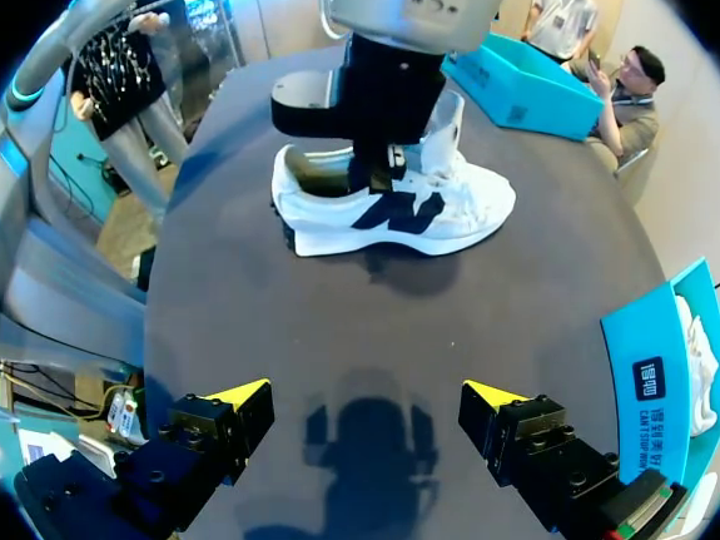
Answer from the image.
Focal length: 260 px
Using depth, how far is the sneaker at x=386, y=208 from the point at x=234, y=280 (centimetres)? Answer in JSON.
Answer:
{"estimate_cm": 20.2}
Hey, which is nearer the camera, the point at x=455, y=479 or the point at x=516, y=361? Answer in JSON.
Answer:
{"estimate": "point at x=455, y=479"}
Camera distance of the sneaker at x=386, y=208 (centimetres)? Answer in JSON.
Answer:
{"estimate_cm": 25.1}
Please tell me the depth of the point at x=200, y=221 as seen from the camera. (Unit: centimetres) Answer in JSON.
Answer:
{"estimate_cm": 34.9}
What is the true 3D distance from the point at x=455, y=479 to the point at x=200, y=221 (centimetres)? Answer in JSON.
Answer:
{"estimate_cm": 47.7}
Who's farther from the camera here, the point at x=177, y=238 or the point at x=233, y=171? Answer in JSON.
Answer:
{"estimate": "point at x=233, y=171"}
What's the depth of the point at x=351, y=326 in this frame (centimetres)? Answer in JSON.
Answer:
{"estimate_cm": 27.4}
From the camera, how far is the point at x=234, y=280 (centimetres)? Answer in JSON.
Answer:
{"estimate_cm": 30.4}
